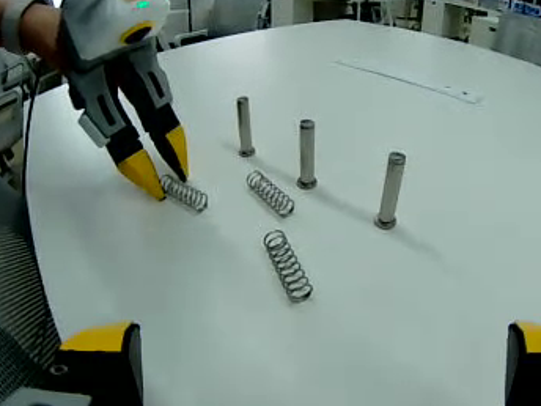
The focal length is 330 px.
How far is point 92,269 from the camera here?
22.2 cm

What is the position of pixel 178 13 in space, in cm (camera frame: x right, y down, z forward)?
(-72.2, -133.9, 207.1)

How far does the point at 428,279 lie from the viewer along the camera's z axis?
7.74 inches

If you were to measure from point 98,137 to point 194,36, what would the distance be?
232.2 centimetres

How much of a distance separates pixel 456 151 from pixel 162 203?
30.6 cm

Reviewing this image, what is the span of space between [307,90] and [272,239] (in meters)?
0.331

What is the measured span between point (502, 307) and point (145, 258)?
24.7cm

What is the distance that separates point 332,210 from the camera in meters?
0.262

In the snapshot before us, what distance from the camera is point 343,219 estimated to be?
0.251m

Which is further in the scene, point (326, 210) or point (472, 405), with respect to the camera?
point (326, 210)

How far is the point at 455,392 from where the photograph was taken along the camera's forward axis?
0.440 ft

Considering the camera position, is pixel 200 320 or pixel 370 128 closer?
pixel 200 320

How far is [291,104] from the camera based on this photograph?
1.438 feet

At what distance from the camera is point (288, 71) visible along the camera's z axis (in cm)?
56.5

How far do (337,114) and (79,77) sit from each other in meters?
0.306

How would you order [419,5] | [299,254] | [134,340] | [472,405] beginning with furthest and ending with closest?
[419,5] > [299,254] > [472,405] > [134,340]

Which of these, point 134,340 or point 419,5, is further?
point 419,5

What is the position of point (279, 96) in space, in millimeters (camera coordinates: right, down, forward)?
(10, -153, 465)

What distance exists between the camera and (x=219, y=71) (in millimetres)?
593

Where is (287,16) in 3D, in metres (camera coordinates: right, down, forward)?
(0.130, -2.179, 3.470)

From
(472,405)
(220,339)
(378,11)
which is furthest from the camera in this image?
(378,11)

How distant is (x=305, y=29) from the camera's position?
96.2cm

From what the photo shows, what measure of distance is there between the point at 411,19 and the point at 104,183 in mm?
5926
